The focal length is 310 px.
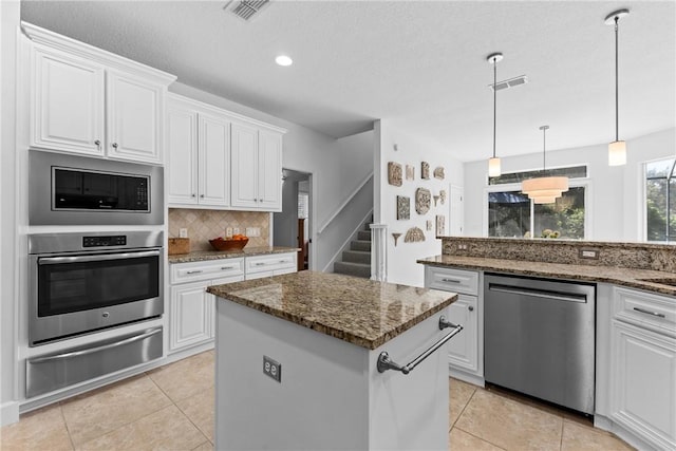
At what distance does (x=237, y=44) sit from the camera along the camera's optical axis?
2.60 meters

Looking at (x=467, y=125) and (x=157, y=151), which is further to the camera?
(x=467, y=125)

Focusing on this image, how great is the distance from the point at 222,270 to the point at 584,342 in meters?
2.88

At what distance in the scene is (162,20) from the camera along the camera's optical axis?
7.54ft

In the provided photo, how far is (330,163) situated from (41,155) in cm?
379

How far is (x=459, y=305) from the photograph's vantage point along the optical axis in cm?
243

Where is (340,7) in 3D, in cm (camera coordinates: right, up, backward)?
(2, 153, -216)

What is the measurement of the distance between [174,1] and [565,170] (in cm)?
752

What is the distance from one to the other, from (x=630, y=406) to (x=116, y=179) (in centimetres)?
364

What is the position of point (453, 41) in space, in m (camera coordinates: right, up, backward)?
(0.96, 1.53, -2.56)

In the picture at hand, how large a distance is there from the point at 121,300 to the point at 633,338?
11.0 feet

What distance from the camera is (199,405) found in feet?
6.93

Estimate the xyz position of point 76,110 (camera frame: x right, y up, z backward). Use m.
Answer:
(-1.80, 0.79, -2.12)

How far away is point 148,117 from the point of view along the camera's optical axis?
96.9 inches

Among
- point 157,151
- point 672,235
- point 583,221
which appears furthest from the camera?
point 583,221

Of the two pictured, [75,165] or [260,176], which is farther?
[260,176]

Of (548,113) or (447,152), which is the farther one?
(447,152)

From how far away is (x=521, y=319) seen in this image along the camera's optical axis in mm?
2143

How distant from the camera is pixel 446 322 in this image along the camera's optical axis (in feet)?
4.16

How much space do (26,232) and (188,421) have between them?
1.56 metres

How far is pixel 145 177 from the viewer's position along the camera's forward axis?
245cm

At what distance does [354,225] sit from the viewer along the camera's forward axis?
5.97 metres

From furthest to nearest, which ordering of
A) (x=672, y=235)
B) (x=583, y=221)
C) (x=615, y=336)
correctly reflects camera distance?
(x=583, y=221)
(x=672, y=235)
(x=615, y=336)
